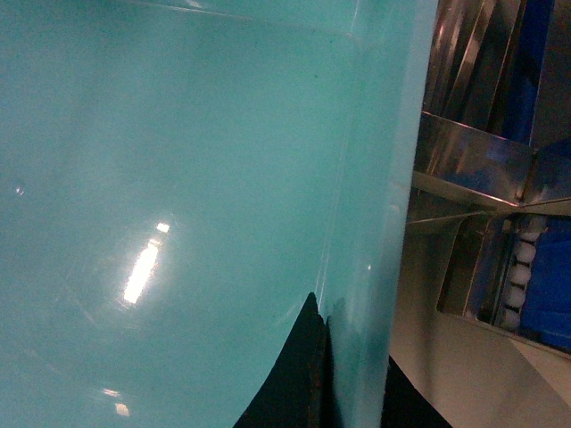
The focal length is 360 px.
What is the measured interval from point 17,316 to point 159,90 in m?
0.121

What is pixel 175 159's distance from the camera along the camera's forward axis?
0.536ft

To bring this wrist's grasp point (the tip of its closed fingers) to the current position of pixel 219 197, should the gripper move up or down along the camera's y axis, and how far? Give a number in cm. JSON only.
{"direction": "up", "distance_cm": 3.3}

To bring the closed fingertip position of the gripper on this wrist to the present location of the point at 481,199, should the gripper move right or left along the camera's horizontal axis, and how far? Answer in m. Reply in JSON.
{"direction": "right", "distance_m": 0.107}

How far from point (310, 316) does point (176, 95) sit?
131mm

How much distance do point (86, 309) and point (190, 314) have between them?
4.8 cm

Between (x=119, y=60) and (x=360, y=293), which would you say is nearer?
(x=360, y=293)

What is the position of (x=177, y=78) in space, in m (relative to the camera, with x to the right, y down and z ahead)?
(-0.055, -0.067, 0.169)

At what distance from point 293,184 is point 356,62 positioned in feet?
0.212

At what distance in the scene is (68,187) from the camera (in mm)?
167

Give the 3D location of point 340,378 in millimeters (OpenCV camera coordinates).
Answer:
(10, 34, 77)

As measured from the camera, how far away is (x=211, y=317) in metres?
0.148

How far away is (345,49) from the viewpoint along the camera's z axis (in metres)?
0.163

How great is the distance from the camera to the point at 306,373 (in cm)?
6.9

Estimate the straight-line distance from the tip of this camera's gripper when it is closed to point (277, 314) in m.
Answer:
0.050

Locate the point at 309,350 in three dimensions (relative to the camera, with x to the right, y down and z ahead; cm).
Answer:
(0.3, 2.7, 7.4)

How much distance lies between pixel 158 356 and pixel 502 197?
0.205 metres

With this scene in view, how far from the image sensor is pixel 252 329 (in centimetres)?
14.7

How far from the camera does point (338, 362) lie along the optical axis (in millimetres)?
80

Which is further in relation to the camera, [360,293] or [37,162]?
[37,162]

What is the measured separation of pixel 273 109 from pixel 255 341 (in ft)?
0.333

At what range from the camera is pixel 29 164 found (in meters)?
0.171

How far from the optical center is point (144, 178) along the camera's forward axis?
0.163m

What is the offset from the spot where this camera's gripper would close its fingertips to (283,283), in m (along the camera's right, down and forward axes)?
(-0.013, 0.003, 0.047)

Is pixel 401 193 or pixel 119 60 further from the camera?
pixel 119 60
